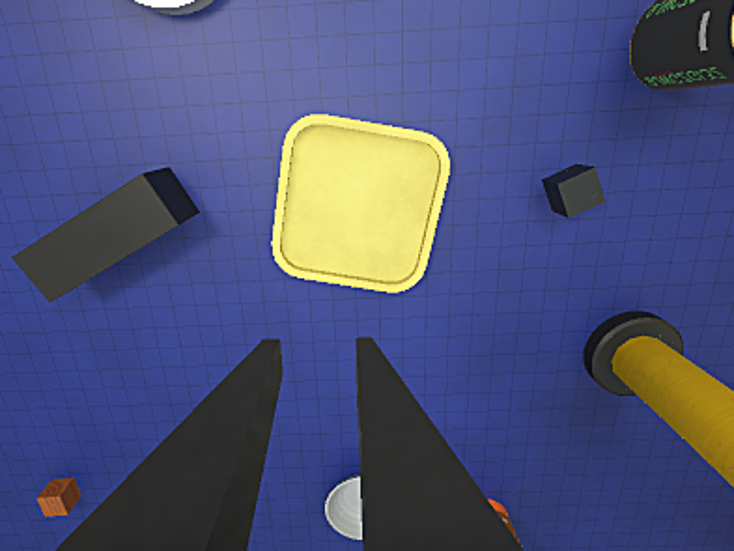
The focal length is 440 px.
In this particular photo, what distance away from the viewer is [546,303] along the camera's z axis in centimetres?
45.8

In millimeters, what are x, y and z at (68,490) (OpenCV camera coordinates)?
(-355, 254, 489)

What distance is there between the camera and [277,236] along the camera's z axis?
1.334ft

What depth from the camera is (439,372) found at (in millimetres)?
478

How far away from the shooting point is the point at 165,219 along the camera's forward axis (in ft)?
1.15

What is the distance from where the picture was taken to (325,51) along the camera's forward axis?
1.218 ft

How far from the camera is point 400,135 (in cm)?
38.4

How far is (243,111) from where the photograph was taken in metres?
0.38

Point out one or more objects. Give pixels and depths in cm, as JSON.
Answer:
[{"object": "block", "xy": [107, 232], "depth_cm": 35.1}, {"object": "tray", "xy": [357, 202], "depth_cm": 41.1}, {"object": "cube", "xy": [58, 497], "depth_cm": 47.5}]

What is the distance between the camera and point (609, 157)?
41.4cm

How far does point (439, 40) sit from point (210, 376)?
39.5 cm

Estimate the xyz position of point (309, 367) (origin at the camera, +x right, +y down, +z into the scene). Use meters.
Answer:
(-0.065, 0.099, 0.468)

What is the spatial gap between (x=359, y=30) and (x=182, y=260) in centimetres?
26.4
